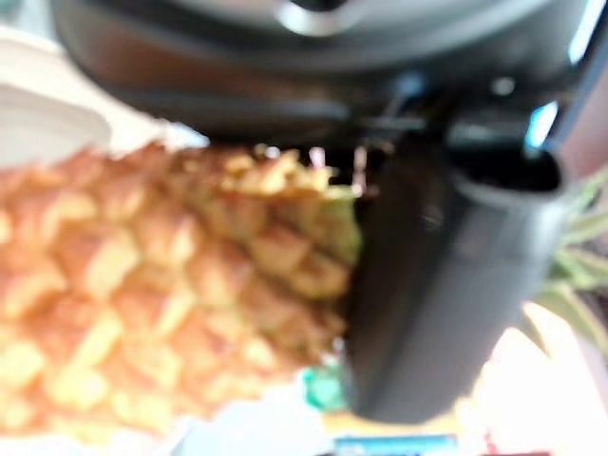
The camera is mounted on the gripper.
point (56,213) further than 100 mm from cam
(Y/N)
N
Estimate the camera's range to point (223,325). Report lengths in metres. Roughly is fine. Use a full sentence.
Looking through the camera, point (223,325) is about 0.07 m away.
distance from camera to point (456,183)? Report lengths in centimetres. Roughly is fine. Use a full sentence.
Measured from the camera, point (456,183) is 5 cm away.
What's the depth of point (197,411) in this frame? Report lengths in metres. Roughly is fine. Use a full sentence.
Along the camera's viewing axis, point (197,411) is 0.07 m out.
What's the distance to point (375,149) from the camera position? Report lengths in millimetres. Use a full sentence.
In camera coordinates, point (375,149) has a depth of 71 mm.
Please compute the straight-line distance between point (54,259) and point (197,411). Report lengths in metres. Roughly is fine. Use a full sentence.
distance from point (54,259) to point (197,411) is roughly 0.05 m
